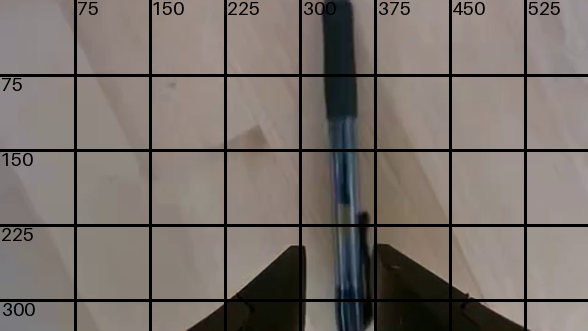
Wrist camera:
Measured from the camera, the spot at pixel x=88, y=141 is 15.7 centimetres away.
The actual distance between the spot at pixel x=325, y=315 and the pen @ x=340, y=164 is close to 5.7 centimetres.
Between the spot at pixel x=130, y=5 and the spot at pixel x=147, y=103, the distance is 3.6 centimetres.
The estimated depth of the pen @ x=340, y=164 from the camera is 14.0 centimetres.
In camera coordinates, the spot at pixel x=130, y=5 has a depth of 15.5 centimetres.
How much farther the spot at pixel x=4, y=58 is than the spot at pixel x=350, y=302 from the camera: 2.1 centimetres.
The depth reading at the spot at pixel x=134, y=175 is 15.6 centimetres.
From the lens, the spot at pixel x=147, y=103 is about 15.5 centimetres away.
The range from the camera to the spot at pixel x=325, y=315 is 14.9 centimetres.
